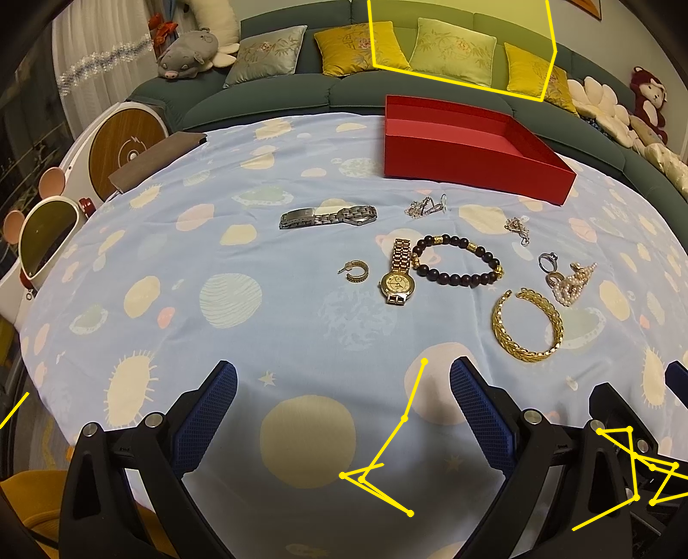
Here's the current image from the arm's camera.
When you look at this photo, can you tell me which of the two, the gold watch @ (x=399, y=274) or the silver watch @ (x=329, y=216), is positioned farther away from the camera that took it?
Farther: the silver watch
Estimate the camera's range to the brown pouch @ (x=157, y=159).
It's 14.7 in away.
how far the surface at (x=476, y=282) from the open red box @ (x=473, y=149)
Close to 6.3 in.
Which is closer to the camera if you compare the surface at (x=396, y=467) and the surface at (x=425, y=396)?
The surface at (x=396, y=467) is the nearer one.
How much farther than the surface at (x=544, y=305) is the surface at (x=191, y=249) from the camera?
That's about 2.2 in.
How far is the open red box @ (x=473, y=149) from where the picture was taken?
I'd say 9.1 in.
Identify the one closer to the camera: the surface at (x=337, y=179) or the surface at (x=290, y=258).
The surface at (x=290, y=258) is in front.
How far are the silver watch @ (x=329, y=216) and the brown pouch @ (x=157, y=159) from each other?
~16.6 in
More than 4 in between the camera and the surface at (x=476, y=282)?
Yes
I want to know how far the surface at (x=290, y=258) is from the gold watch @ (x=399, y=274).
Around 3.3 in, point to point.
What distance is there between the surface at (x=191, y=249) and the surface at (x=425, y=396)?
The distance is about 8.9 in.
